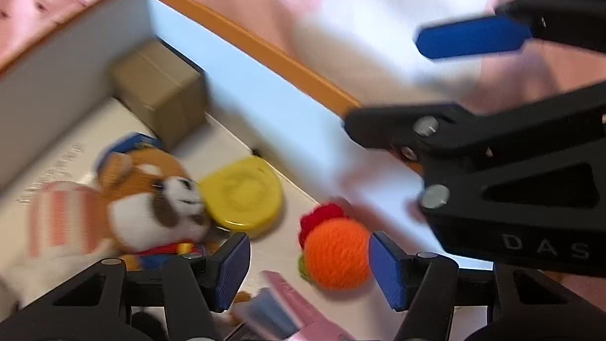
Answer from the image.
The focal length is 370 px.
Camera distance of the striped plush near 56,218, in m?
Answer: About 0.168 m.
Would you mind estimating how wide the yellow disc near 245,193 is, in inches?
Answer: About 2.0 in.
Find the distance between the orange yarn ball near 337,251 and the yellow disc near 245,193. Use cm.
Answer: About 7.2 cm.
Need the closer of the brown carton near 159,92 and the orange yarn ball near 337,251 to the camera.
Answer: The orange yarn ball.
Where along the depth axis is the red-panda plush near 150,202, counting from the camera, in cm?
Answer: About 18.3 cm.
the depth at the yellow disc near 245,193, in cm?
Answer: About 22.9 cm.
